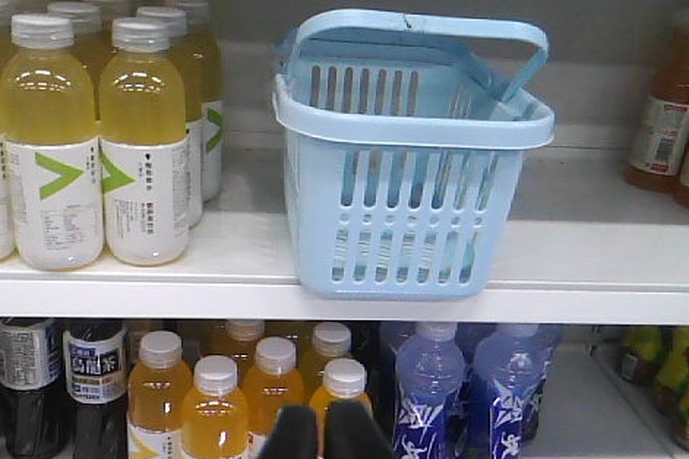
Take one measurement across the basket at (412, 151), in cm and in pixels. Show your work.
Real size ≈ 21.1 cm
Edges: (409, 299), (415, 15)
Size in the image = √((415 − 409)² + (299 − 15)²) = 284 px
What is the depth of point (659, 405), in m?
0.96
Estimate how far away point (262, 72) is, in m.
0.85
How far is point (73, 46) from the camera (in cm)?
53.6
